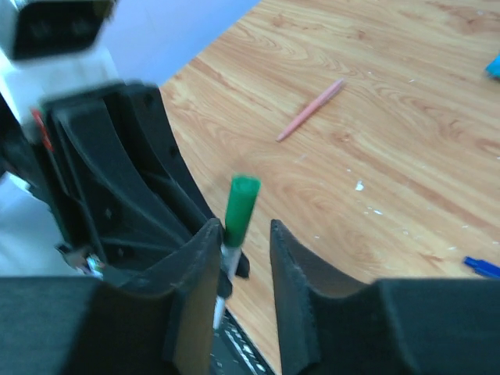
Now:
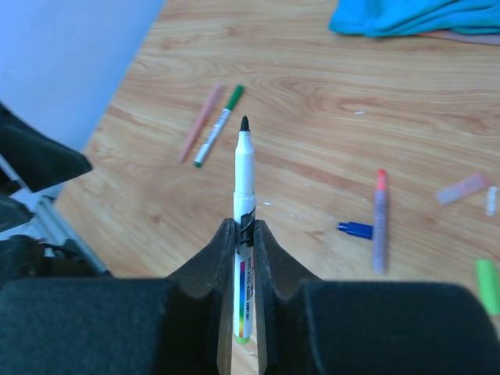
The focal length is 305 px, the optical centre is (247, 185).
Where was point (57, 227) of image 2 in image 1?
hidden
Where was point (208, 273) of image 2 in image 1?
on the gripper
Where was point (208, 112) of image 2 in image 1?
[321, 104]
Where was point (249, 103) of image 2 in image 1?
[371, 109]
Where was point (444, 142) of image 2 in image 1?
out of view
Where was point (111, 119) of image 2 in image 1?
[195, 72]
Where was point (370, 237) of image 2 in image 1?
out of view
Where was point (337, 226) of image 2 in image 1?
[463, 260]
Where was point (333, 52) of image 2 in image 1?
[481, 92]
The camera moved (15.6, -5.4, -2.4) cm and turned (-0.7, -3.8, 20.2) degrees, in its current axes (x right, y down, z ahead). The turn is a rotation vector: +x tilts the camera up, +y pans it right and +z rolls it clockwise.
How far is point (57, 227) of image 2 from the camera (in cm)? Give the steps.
Same point in image 1: hidden, so can't triangulate
Estimated depth: about 63.9 cm
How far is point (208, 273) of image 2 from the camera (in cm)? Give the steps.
Same point in image 1: it moves with the camera, so can't triangulate
Estimated depth: about 8.3 cm
